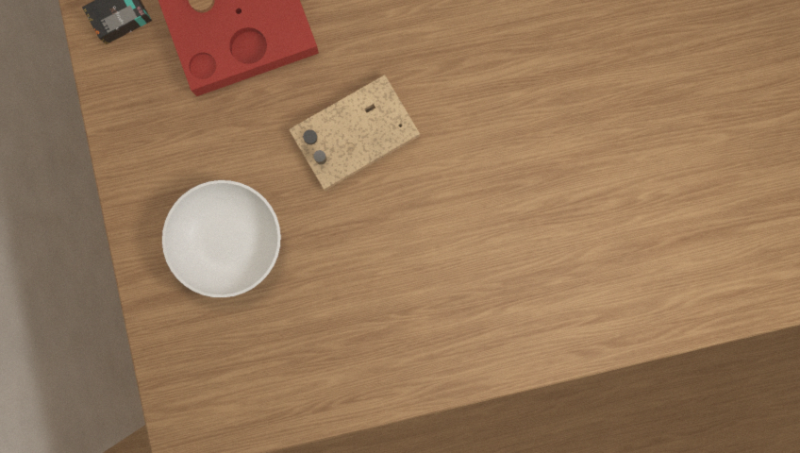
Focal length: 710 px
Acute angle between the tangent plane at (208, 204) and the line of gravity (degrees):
52
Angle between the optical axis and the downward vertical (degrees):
4
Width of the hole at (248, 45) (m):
0.04
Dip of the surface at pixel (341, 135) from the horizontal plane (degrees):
0
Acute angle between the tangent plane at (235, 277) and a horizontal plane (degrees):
36
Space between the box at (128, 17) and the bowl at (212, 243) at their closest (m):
0.21
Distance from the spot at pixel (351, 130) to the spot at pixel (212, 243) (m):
0.21
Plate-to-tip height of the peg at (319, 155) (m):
0.02
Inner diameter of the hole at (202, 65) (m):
0.03
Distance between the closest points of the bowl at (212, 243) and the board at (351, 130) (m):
0.06
